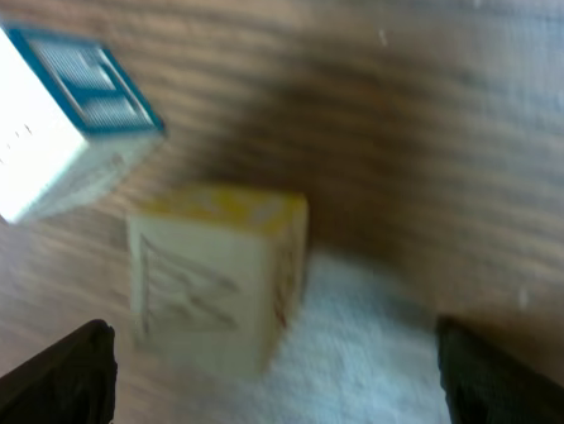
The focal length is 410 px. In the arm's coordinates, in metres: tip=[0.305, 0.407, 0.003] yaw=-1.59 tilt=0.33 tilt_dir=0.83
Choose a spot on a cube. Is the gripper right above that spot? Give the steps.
Cube: at (218, 234)
Going straight down, the gripper lands at: (300, 317)
Error right in the picture ≈ -0.009 m
Error up in the picture ≈ 0.032 m
Picture right, in the arm's axes = (cos(yaw), sin(yaw)) = (cos(-1.59), sin(-1.59)) = (-0.019, -1.000)
Picture up, in the arm's axes = (-sin(yaw), cos(yaw)) = (1.000, -0.019)
Move = error right · picture right + error up · picture up = -0.009 · (-0.019, -1.000) + 0.032 · (1.000, -0.019) = (0.032, 0.008) m
New position = tip + move = (0.305, 0.407) + (0.032, 0.008) = (0.337, 0.415) m
Distance to move = √(0.032² + 0.008²) = 0.033 m
Lined up (within 0.02 m)? 0.033 ≥ 0.02, so no
